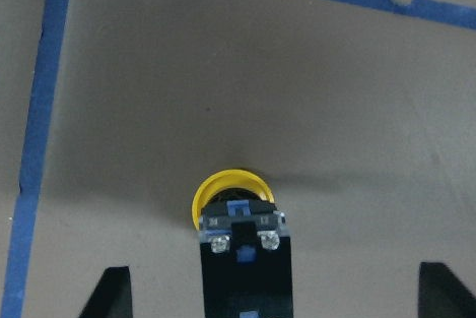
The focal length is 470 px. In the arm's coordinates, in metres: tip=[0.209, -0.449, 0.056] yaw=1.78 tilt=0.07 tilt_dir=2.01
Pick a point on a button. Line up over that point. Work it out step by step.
Button: pixel (243, 267)
Spot straight below the gripper: (271, 274)
Error right in the image ≈ -0.010 m
Error up in the image ≈ 0.005 m
Image right, in the arm's axes = (cos(yaw), sin(yaw)) = (cos(1.78), sin(1.78)) = (-0.208, 0.978)
Image up, in the arm's axes = (-sin(yaw), cos(yaw)) = (-0.978, -0.208)
Move = error right × image right + error up × image up = -0.010 × (-0.208, 0.978) + 0.005 × (-0.978, -0.208) = (-0.003, -0.011) m
Goal = tip + move = (0.209, -0.449) + (-0.003, -0.011) = (0.206, -0.460) m
Distance to move = √((-0.003)² + (-0.011)²) = 0.011 m
Lined up before the move (within 0.02 m)? 0.011 < 0.02, so yes
